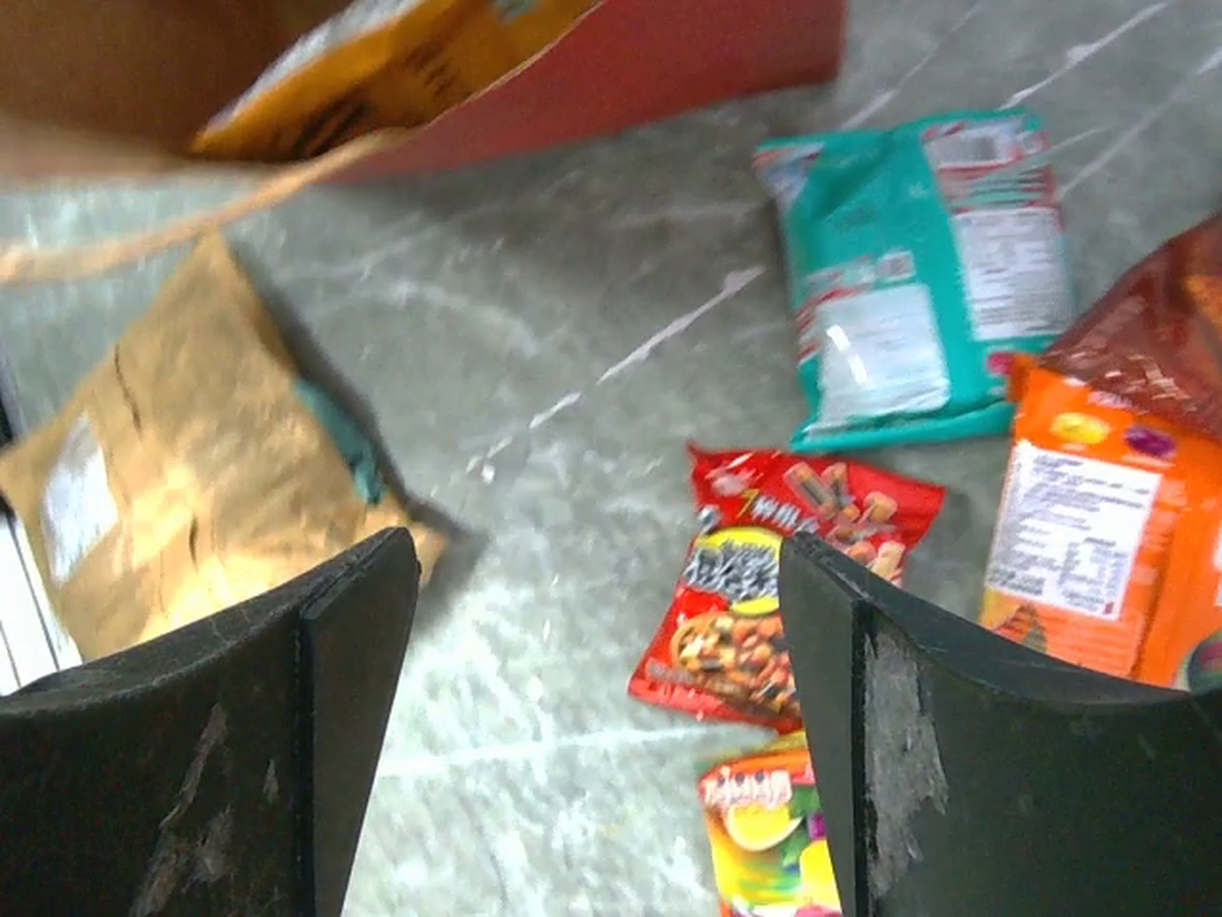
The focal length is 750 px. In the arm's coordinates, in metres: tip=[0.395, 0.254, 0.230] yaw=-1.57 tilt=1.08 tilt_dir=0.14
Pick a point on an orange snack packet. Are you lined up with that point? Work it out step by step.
Orange snack packet: at (1104, 478)
Going straight down, the gripper lands at: (717, 566)
Offset right in the picture: about 0.151 m
Offset up in the picture: about 0.034 m
Picture right, in the arm's axes = (cos(yaw), sin(yaw)) = (cos(-1.57), sin(-1.57)) = (0.001, -1.000)
Picture up, in the arm's axes = (-sin(yaw), cos(yaw)) = (1.000, 0.001)
Move = offset right * picture right + offset up * picture up = 0.151 * (0.001, -1.000) + 0.034 * (1.000, 0.001) = (0.034, -0.151) m
New position = tip + move = (0.395, 0.254) + (0.034, -0.151) = (0.429, 0.103) m
Distance to move = sqrt(0.034^2 + (-0.151)^2) = 0.155 m
Lined up (within 0.02 m)? 0.155 >= 0.02, so no
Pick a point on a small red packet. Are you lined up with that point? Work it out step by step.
Small red packet: at (715, 660)
Going straight down, the gripper lands at: (717, 566)
Offset right in the picture: about -0.003 m
Offset up in the picture: about -0.039 m
Picture right, in the arm's axes = (cos(yaw), sin(yaw)) = (cos(-1.57), sin(-1.57)) = (0.001, -1.000)
Picture up, in the arm's axes = (-sin(yaw), cos(yaw)) = (1.000, 0.001)
Move = offset right * picture right + offset up * picture up = -0.003 * (0.001, -1.000) + (-0.039) * (1.000, 0.001) = (-0.039, 0.003) m
New position = tip + move = (0.395, 0.254) + (-0.039, 0.003) = (0.356, 0.257) m
Distance to move = sqrt((-0.039)^2 + 0.003^2) = 0.039 m
Lined up (within 0.02 m)? 0.039 >= 0.02, so no
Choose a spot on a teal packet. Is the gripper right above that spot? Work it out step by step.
Teal packet: at (923, 234)
Going straight down, the gripper lands at: (717, 566)
Offset right in the picture: about 0.093 m
Offset up in the picture: about 0.147 m
Picture right, in the arm's axes = (cos(yaw), sin(yaw)) = (cos(-1.57), sin(-1.57)) = (0.001, -1.000)
Picture up, in the arm's axes = (-sin(yaw), cos(yaw)) = (1.000, 0.001)
Move = offset right * picture right + offset up * picture up = 0.093 * (0.001, -1.000) + 0.147 * (1.000, 0.001) = (0.147, -0.093) m
New position = tip + move = (0.395, 0.254) + (0.147, -0.093) = (0.542, 0.161) m
Distance to move = sqrt(0.147^2 + (-0.093)^2) = 0.174 m
Lined up (within 0.02 m)? 0.174 >= 0.02, so no
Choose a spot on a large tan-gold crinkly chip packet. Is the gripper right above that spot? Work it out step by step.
Large tan-gold crinkly chip packet: at (188, 486)
Going straight down, the gripper lands at: (717, 566)
Offset right in the picture: about -0.283 m
Offset up in the picture: about 0.042 m
Picture right, in the arm's axes = (cos(yaw), sin(yaw)) = (cos(-1.57), sin(-1.57)) = (0.001, -1.000)
Picture up, in the arm's axes = (-sin(yaw), cos(yaw)) = (1.000, 0.001)
Move = offset right * picture right + offset up * picture up = -0.283 * (0.001, -1.000) + 0.042 * (1.000, 0.001) = (0.042, 0.283) m
New position = tip + move = (0.395, 0.254) + (0.042, 0.283) = (0.437, 0.537) m
Distance to move = sqrt(0.042^2 + 0.283^2) = 0.286 m
Lined up (within 0.02 m)? 0.286 >= 0.02, so no
